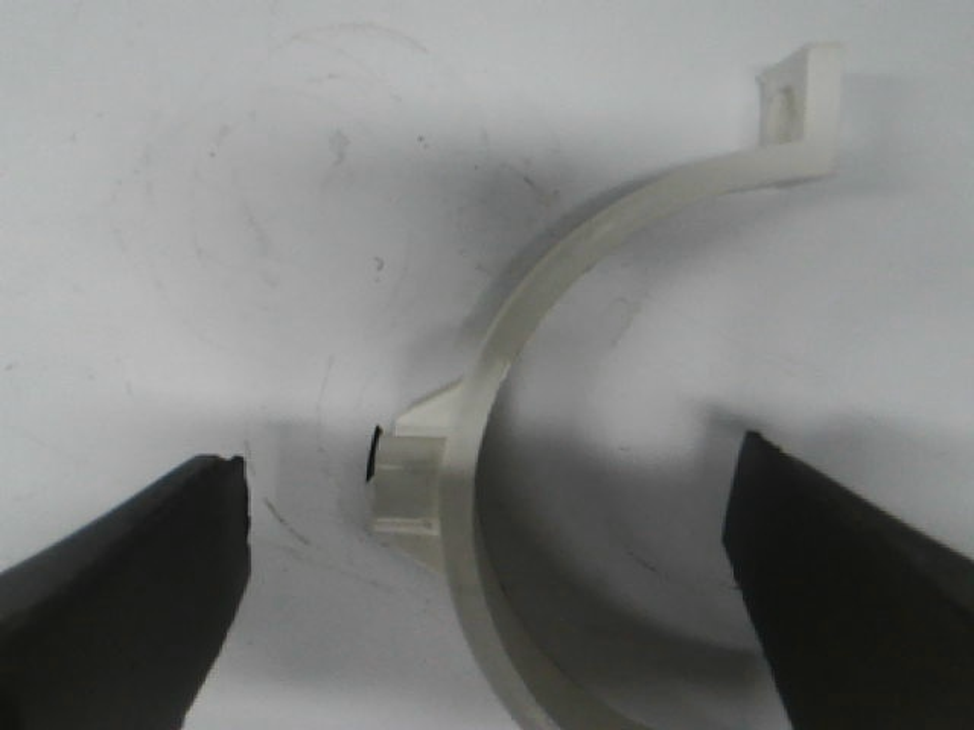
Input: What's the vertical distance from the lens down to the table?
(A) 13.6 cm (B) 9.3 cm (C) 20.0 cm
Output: A
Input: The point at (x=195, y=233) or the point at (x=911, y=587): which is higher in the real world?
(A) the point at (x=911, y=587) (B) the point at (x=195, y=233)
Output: A
